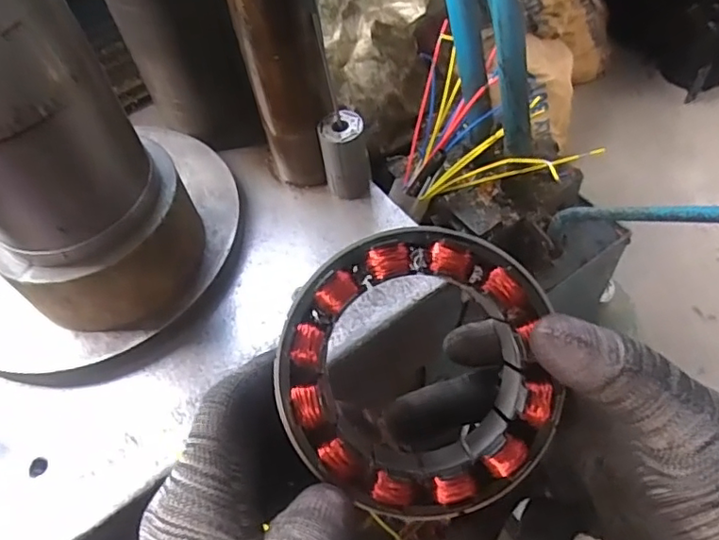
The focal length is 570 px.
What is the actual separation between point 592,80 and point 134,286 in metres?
1.147

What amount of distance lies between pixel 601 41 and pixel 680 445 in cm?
124.4

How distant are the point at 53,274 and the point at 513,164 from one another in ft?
1.413

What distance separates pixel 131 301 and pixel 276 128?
0.189 metres

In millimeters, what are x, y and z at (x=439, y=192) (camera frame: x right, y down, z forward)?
(86, -84, 620)

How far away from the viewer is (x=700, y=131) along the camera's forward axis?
115.4 centimetres

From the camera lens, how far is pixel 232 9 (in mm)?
410

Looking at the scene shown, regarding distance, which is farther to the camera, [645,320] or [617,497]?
[645,320]

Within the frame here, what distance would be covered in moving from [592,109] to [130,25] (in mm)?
993

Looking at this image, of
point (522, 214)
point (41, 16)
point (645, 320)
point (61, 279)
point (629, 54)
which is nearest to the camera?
point (41, 16)

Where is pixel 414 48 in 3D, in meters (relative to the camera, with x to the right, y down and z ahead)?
(0.066, -0.266, 0.690)

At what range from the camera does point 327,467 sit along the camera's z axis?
9.13 inches

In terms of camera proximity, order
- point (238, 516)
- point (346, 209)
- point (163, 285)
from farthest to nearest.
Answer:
point (346, 209) → point (163, 285) → point (238, 516)

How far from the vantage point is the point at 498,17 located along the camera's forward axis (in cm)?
47.6

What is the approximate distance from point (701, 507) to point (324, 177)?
1.303 feet

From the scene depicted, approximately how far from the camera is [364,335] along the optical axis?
1.456 ft

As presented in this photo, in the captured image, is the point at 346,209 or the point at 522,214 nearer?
the point at 346,209

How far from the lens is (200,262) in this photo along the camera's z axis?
472 millimetres

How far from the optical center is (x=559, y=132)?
105.2 centimetres

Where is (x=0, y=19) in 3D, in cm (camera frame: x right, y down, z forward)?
(-17.4, -12.2, 27.8)

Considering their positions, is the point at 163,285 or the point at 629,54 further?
the point at 629,54

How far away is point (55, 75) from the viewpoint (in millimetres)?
311

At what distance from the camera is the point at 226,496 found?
21.3 cm
